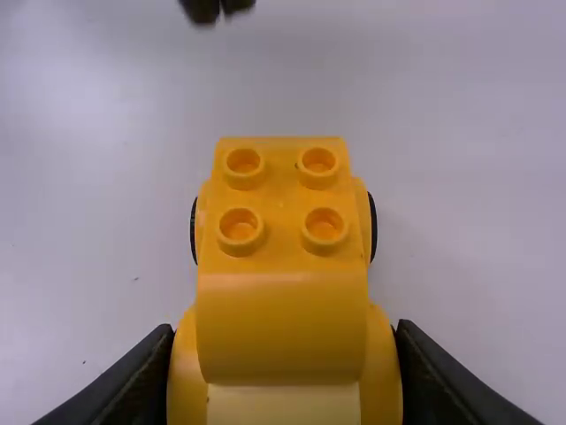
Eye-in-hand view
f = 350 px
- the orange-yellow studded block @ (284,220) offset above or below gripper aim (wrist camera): up 3.7 cm
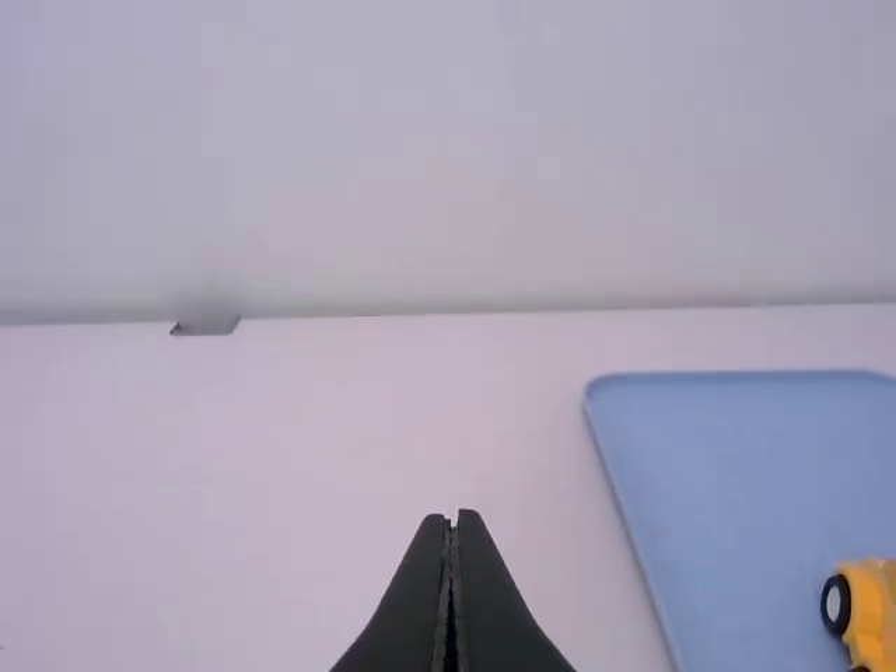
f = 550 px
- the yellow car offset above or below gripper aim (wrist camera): down 14.4 cm
